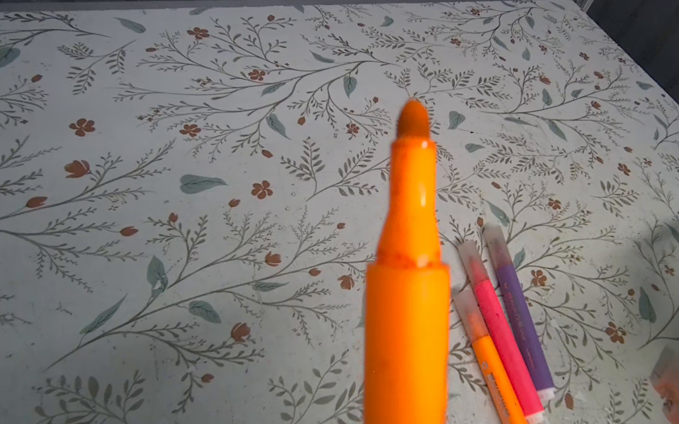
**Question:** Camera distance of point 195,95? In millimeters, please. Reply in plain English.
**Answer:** Approximately 357 mm.

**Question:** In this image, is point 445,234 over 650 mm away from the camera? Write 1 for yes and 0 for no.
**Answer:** 0

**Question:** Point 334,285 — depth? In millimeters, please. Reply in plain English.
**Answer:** I'd say 265 mm.

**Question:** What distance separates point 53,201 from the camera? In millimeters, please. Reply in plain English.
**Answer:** That's 283 mm.

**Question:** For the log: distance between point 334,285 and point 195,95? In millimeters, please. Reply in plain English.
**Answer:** Looks like 212 mm.

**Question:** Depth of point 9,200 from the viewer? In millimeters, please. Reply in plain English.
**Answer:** It's about 281 mm away.

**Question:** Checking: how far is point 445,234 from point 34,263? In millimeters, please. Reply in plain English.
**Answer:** It's about 282 mm.

